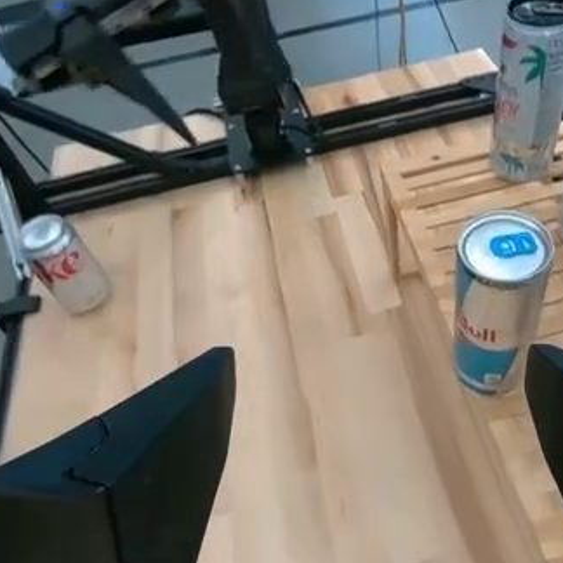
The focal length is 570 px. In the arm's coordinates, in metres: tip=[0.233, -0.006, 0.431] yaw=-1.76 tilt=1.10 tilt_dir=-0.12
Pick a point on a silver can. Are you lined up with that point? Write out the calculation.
Silver can: pixel (541, 19)
Where the gripper would land if lowered vertically: below the picture
Gap right in the picture ≈ 0.129 m
Gap up in the picture ≈ 0.363 m
Picture right, in the arm's axes = (cos(yaw), sin(yaw)) = (cos(-1.76), sin(-1.76)) = (-0.188, -0.982)
Picture up, in the arm's axes = (-sin(yaw), cos(yaw)) = (0.982, -0.188)
Move = gap right · picture right + gap up · picture up = 0.129 · (-0.188, -0.982) + 0.363 · (0.982, -0.188) = (0.332, -0.195) m
Target = tip + move = (0.233, -0.006) + (0.332, -0.195) = (0.565, -0.201) m
Length of the move = √(0.332² + (-0.195)²) = 0.385 m
Lined up (within 0.02 m)? 0.385 ≥ 0.02, so no
